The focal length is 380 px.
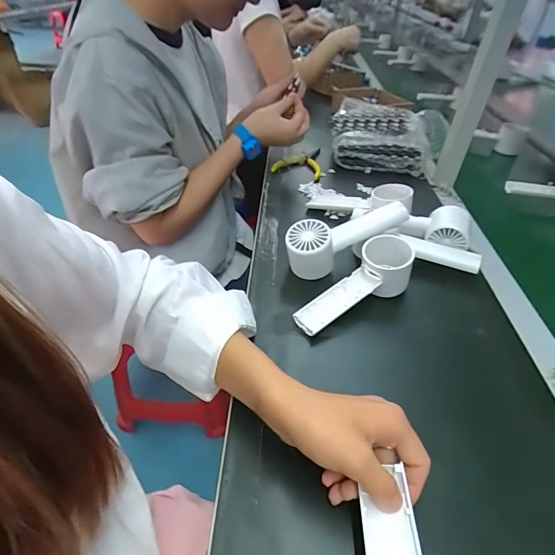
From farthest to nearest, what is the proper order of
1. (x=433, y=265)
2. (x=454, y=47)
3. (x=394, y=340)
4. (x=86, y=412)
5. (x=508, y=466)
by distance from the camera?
(x=454, y=47) > (x=433, y=265) > (x=394, y=340) > (x=508, y=466) > (x=86, y=412)

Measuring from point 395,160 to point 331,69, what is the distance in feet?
2.033

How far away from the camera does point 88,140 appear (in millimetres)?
536

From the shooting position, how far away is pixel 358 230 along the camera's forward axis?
466 millimetres

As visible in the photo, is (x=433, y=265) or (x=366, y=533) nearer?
(x=366, y=533)

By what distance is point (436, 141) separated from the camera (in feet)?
2.575

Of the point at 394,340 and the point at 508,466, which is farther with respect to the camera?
the point at 394,340

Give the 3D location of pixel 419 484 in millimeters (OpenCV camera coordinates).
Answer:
(98, 143, 264)

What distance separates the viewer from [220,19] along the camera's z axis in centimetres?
58.0

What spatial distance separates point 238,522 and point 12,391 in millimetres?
191

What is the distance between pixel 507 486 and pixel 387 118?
0.648m

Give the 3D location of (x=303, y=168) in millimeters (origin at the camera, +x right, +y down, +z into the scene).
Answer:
(52, -218, 759)

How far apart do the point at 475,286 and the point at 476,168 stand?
0.601 meters

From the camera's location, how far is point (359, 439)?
24.8 cm

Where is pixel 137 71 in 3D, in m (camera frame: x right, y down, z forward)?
(-0.184, -0.270, 0.498)

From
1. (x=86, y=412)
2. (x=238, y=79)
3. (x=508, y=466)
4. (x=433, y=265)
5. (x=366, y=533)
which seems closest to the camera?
(x=86, y=412)

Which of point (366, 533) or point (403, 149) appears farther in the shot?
point (403, 149)

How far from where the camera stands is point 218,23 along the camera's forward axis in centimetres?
58.5

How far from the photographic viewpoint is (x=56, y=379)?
0.594ft

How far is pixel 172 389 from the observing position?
41.07 inches

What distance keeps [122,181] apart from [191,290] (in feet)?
0.919

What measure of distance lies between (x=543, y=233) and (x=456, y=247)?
1.092ft

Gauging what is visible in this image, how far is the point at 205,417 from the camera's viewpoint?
1001 millimetres
